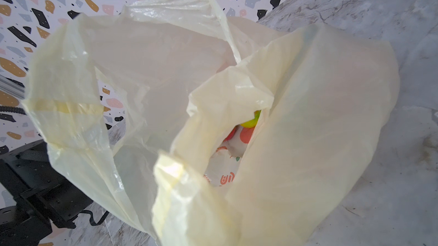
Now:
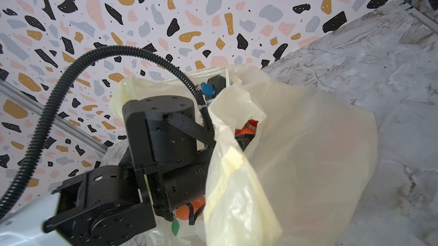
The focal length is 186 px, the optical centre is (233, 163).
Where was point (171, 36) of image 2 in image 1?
out of view
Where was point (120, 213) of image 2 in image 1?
moved
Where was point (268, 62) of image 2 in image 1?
[264, 12]
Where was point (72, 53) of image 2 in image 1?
[47, 27]
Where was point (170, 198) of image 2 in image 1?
moved
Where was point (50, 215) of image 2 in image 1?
moved
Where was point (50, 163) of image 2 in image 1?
hidden
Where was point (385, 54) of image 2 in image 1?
out of view
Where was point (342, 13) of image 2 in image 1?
out of view
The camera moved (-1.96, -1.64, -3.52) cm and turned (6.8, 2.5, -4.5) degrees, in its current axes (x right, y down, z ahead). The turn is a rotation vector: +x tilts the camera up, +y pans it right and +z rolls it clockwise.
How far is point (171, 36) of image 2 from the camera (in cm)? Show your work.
In image 1: out of view, so can't triangulate
Estimated depth ~ 53.9 cm
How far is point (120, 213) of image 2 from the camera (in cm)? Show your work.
In image 1: it moved, so can't triangulate
Estimated depth ~ 16.4 cm
